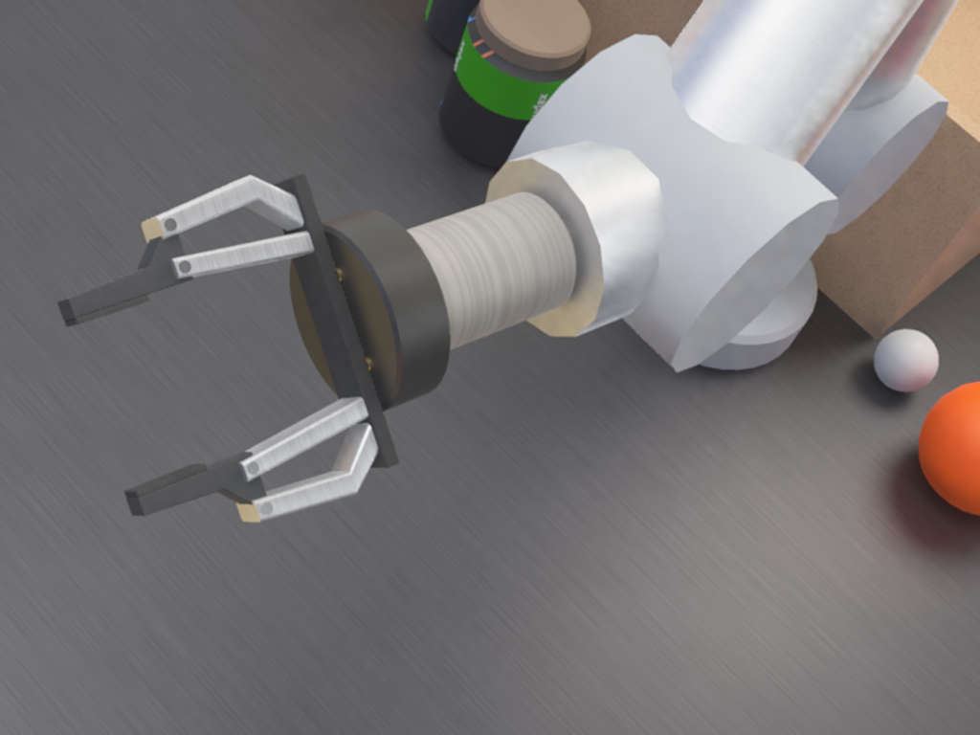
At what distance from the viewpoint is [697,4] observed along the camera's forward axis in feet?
3.25

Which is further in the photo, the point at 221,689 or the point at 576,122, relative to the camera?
the point at 221,689

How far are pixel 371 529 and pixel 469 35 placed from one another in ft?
1.05

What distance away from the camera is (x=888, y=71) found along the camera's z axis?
791 mm

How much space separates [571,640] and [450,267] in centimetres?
32.6

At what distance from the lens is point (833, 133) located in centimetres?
82.0

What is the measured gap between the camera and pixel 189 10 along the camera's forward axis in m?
1.03

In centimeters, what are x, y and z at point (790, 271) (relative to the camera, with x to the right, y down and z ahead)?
(13.0, -4.2, 66.9)

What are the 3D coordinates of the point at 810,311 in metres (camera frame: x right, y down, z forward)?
(0.201, -0.035, 0.974)

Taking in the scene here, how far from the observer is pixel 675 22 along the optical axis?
3.319ft

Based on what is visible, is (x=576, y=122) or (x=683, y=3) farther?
(x=683, y=3)

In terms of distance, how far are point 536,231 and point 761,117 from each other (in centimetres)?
10.6

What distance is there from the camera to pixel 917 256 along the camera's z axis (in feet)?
3.16

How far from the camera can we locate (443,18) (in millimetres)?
1052

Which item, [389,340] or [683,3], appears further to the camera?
[683,3]

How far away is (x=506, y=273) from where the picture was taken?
0.58m

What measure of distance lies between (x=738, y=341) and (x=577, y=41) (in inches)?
8.21
